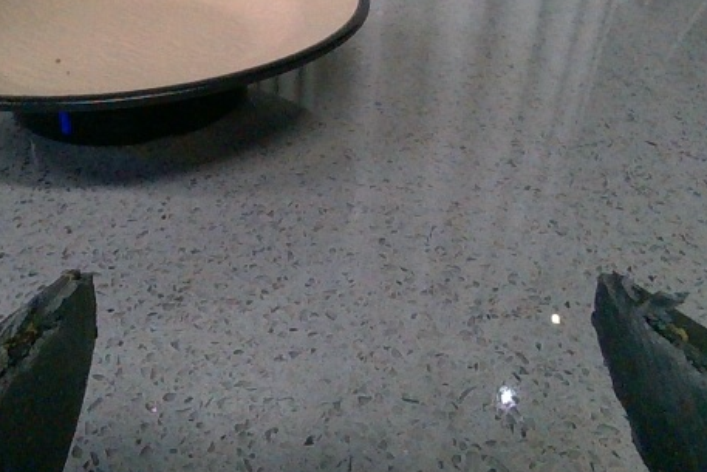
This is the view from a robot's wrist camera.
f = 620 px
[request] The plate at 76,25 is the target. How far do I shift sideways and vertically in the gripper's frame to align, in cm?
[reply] It's 11.7 centimeters left and 3.4 centimeters down.
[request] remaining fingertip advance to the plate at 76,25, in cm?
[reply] Roughly 23.8 centimeters.
